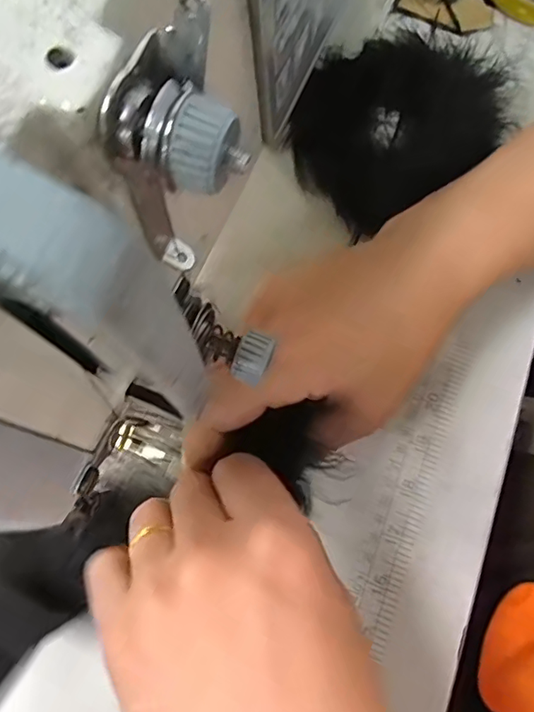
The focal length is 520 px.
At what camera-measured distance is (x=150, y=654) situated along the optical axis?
0.542 feet

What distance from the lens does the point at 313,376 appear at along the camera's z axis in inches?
8.22

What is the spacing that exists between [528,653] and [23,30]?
0.485 metres

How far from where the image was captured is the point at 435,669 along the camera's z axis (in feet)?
0.831

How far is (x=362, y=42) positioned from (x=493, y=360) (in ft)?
0.682

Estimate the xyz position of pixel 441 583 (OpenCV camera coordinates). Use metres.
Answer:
(0.089, 0.116, 0.267)

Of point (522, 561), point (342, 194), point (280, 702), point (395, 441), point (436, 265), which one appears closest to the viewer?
point (280, 702)

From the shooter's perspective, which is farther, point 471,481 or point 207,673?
point 471,481

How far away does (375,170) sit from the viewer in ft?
1.019

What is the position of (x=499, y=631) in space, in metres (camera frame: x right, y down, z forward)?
(0.186, 0.221, 0.420)

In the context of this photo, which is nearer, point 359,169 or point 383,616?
point 383,616

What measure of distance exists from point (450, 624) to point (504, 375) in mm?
135

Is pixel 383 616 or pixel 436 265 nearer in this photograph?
pixel 436 265

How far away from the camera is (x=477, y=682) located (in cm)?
41.6

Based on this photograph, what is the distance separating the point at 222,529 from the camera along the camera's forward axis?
17.9cm

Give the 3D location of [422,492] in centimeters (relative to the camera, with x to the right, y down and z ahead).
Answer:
(8.3, 7.3, 28.0)

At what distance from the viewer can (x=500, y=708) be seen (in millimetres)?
401

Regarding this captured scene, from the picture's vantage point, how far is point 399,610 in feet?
0.862

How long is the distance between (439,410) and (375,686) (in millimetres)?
158

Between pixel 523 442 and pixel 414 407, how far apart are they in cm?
17.8

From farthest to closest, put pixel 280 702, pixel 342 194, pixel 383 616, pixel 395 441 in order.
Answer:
pixel 342 194
pixel 395 441
pixel 383 616
pixel 280 702

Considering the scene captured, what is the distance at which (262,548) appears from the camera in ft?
0.551

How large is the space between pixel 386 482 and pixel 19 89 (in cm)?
25.1
